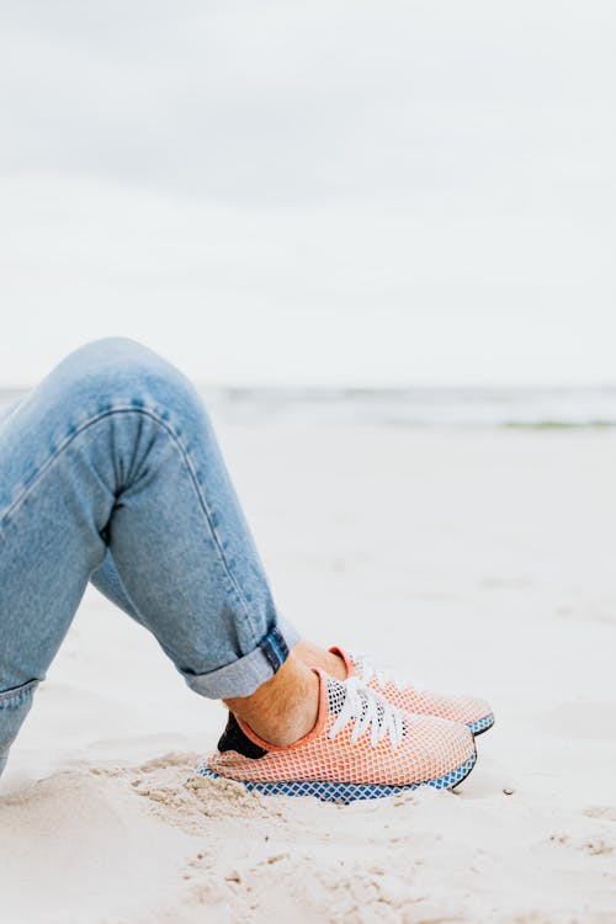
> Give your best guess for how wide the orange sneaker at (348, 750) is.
approximately 0.12 m
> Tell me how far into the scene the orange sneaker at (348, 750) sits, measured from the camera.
approximately 1.66 m
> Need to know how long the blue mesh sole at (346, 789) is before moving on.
approximately 0.28 m
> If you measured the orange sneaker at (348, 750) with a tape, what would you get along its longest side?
approximately 0.28 m
